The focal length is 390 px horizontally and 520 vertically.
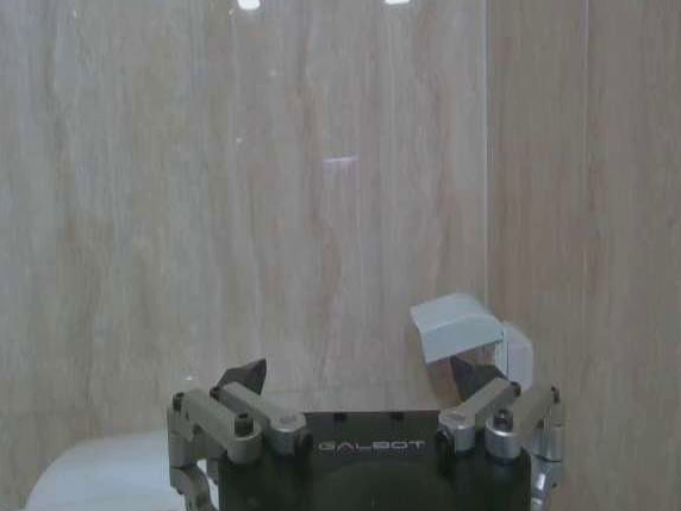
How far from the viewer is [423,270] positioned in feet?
2.136

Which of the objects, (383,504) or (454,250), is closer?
(383,504)

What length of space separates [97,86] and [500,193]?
0.645 metres

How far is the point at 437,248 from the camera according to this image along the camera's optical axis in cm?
64.8

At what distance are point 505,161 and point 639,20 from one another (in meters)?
0.250

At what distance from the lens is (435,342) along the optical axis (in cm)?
52.5

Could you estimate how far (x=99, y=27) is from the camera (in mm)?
599

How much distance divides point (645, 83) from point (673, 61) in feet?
0.085

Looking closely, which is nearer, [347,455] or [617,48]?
[347,455]

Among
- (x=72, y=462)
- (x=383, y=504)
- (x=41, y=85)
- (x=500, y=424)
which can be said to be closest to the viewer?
(x=383, y=504)

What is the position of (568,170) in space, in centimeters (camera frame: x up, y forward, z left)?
(7.2, 43.0, -25.7)

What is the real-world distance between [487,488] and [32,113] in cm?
75.5

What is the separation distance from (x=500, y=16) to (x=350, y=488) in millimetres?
610

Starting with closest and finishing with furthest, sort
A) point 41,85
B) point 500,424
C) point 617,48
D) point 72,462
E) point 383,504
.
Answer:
point 383,504 < point 500,424 < point 617,48 < point 72,462 < point 41,85

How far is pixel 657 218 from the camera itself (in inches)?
12.50

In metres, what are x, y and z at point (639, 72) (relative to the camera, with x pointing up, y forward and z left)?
(0.120, 0.331, -0.262)

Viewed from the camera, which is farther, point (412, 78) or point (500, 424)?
point (412, 78)

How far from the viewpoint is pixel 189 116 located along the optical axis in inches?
24.14

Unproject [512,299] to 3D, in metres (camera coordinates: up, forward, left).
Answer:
(-0.049, 0.571, -0.255)

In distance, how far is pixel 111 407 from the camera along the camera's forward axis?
2.146 feet

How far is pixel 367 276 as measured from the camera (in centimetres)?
65.0

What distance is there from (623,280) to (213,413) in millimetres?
378

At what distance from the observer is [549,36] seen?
18.03 inches
